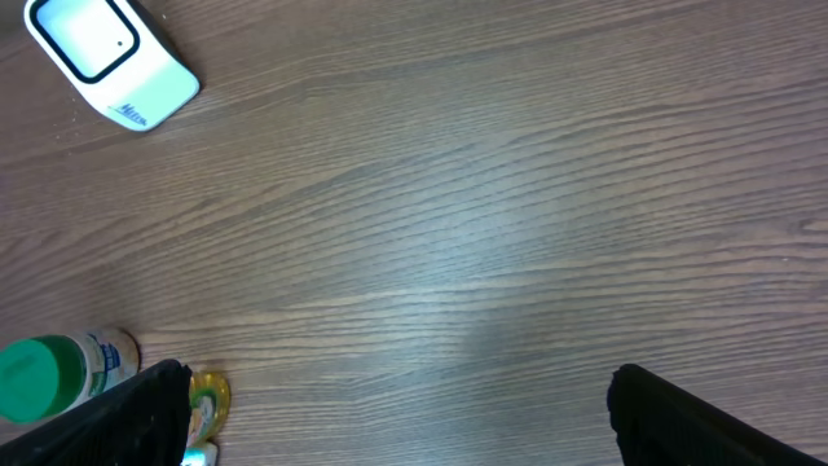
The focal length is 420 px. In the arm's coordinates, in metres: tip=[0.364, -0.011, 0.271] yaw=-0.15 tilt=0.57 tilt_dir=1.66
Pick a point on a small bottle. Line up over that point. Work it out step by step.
Small bottle: pixel (61, 369)
Going straight down, the gripper lands at: (457, 309)
Gap right in the picture: about -0.317 m
Gap up in the picture: about -0.050 m
Picture right, in the arm's axes = (cos(yaw), sin(yaw)) = (cos(-0.15), sin(-0.15)) = (0.989, -0.149)
Picture up, in the arm's axes = (-sin(yaw), cos(yaw)) = (0.149, 0.989)
Move = gap right * picture right + gap up * picture up = -0.317 * (0.989, -0.149) + (-0.050) * (0.149, 0.989) = (-0.321, -0.002) m
Goal = tip + move = (0.364, -0.011) + (-0.321, -0.002) = (0.043, -0.013) m
Distance to move = sqrt((-0.321)^2 + (-0.002)^2) = 0.321 m
Lined up to begin with (within 0.02 m)? 0.321 >= 0.02, so no
